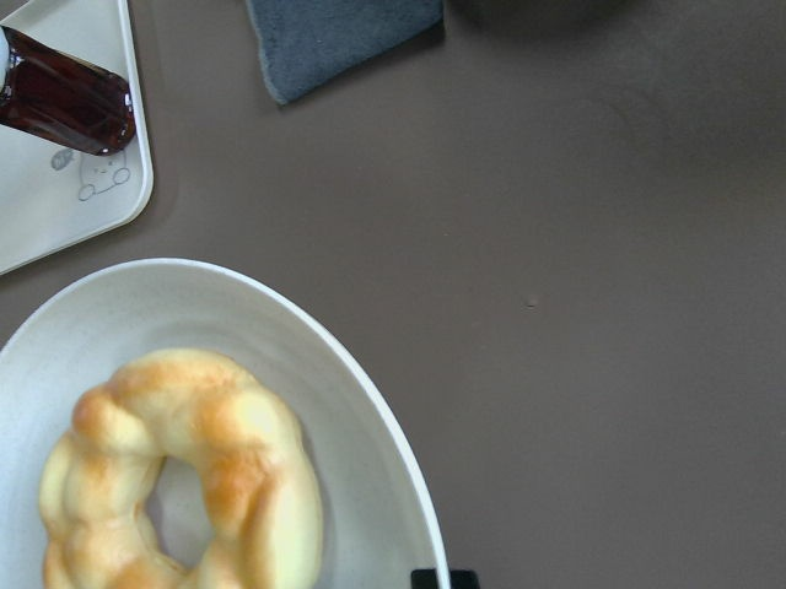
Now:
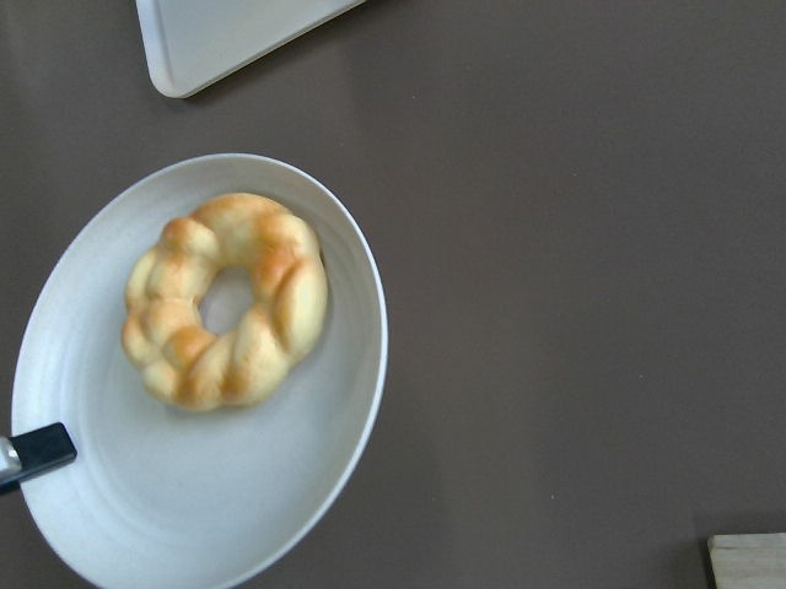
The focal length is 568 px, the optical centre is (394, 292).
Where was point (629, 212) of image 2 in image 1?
hidden
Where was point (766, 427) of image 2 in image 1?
out of view
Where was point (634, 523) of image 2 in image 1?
out of view
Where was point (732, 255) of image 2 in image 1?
hidden
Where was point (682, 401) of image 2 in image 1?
out of view
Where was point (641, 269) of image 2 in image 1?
hidden
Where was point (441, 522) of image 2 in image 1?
out of view
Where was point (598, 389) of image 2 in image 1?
out of view
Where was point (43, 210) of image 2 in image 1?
out of view
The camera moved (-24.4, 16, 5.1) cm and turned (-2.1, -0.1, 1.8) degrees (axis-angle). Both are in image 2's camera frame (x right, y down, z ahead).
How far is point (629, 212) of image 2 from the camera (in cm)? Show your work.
Match in image 1: hidden, so can't triangulate
Depth by eye ≈ 33.8 cm
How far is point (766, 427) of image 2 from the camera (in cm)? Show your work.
Match in image 1: out of view, so can't triangulate
Depth by eye ≈ 30.8 cm
